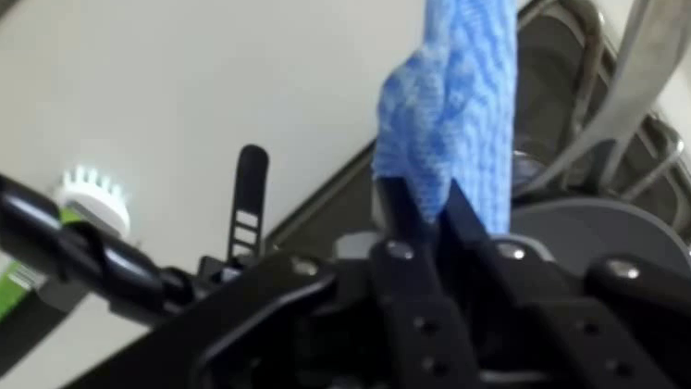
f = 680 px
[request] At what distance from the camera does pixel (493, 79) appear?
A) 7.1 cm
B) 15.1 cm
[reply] B) 15.1 cm
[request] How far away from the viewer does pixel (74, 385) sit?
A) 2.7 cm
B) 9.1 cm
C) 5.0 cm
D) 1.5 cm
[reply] B) 9.1 cm
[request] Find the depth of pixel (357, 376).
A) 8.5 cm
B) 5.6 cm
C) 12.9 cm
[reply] C) 12.9 cm
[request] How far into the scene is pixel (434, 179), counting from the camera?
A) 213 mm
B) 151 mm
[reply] B) 151 mm
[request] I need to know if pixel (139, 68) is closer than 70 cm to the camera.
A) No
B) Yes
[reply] B) Yes
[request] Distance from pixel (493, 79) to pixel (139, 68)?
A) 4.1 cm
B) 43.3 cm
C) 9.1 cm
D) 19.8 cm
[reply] D) 19.8 cm
